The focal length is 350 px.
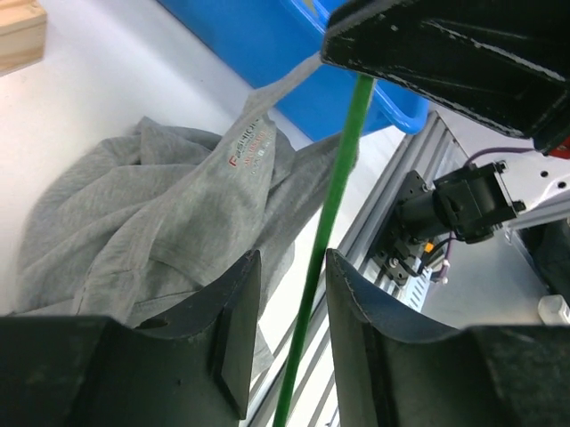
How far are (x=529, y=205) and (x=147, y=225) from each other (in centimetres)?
37.7

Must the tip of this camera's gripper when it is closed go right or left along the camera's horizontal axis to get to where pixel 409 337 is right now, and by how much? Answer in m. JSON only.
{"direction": "right", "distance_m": 0.021}

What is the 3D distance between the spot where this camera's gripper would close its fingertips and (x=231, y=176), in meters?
0.10

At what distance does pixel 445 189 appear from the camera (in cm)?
41.5

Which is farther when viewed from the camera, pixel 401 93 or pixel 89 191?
pixel 401 93

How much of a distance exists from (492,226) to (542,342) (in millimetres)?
414

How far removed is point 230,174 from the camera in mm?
234

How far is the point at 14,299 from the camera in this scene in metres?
0.22

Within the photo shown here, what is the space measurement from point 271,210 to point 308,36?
0.17 m

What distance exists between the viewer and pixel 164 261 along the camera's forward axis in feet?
0.73

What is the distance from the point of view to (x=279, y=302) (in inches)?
13.56

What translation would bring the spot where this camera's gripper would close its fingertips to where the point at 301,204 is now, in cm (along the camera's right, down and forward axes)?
(0.8, -2.7, 12.1)

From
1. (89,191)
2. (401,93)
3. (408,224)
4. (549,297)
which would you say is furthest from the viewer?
(549,297)

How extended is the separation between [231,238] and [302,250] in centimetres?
15.6

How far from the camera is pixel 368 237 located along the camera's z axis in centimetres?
45.7

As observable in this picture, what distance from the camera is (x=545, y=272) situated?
0.74 m

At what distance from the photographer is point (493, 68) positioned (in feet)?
0.39

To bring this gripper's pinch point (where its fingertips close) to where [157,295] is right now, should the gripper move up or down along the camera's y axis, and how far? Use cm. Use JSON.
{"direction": "down", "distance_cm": 3.1}

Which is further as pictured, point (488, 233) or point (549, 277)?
point (549, 277)

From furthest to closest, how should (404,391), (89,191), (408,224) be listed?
(408,224) → (89,191) → (404,391)

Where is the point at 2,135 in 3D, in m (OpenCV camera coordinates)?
(-0.204, -0.056, 0.245)

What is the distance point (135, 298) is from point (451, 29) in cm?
20.6

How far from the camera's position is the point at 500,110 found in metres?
0.12

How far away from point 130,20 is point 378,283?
0.40m

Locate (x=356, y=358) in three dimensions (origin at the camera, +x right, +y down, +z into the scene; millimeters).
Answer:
(14, 30, 71)

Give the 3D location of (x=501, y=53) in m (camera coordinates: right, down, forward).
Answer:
(0.069, -0.052, 0.112)
